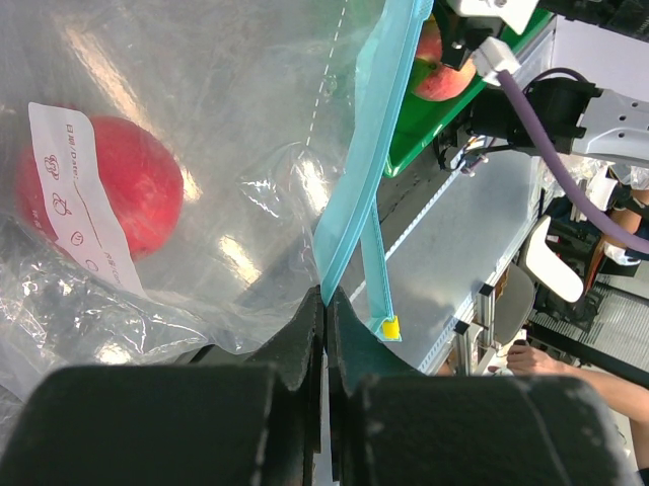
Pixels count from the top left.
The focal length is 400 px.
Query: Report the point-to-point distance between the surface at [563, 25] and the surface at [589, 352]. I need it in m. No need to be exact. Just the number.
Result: 3.66
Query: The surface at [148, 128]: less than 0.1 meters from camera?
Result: Nope.
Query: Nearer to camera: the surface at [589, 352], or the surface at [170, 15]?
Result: surface at [170, 15]
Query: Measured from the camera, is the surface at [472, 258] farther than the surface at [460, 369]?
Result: Nope.
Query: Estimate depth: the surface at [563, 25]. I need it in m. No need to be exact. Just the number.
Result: 0.69
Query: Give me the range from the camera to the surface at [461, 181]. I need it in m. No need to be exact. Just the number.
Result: 0.63
